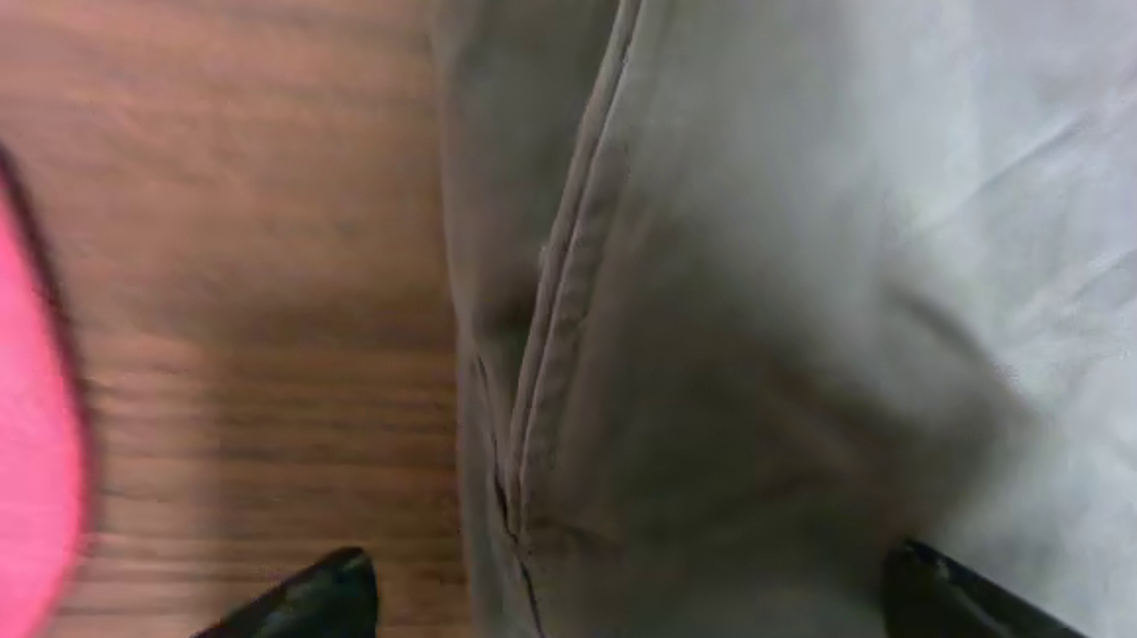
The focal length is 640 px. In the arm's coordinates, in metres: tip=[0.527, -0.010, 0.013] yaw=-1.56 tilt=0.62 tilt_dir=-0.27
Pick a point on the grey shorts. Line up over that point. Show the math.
Grey shorts: at (825, 295)
Spot straight below the gripper: (611, 562)
Offset right in the picture ~ 0.038 m
Offset up in the picture ~ 0.048 m
Picture right, in the arm's axes = (cos(yaw), sin(yaw)) = (cos(-1.56), sin(-1.56)) = (0.011, -1.000)
Picture up, in the arm's axes = (-sin(yaw), cos(yaw)) = (1.000, 0.011)
Move = offset right * picture right + offset up * picture up = 0.038 * (0.011, -1.000) + 0.048 * (1.000, 0.011) = (0.048, -0.037) m
Goal = tip + move = (0.527, -0.010) + (0.048, -0.037) = (0.575, -0.047) m
Distance to move = sqrt(0.048**2 + (-0.037)**2) = 0.061 m
Lined up already (within 0.02 m)? 0.061 >= 0.02, so no
